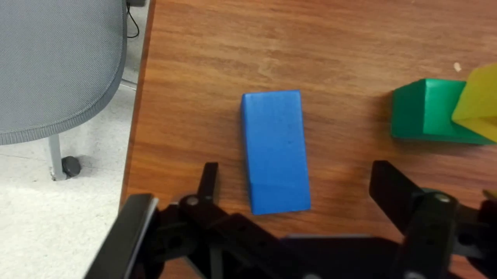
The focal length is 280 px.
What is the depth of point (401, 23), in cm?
17.9
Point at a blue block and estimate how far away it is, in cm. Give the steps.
Position in the image: (271, 109)
Endpoints: (269, 92), (281, 212)
Size in pixels = √((281 - 269)² + (212 - 92)²) = 121 px
Actual size ≈ 6.0 cm
Depth = focal length · actual size / size in pixels = 280 · 6.0 / 121 = 13.9 cm
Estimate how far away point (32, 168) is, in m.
0.949
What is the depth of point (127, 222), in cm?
9.6
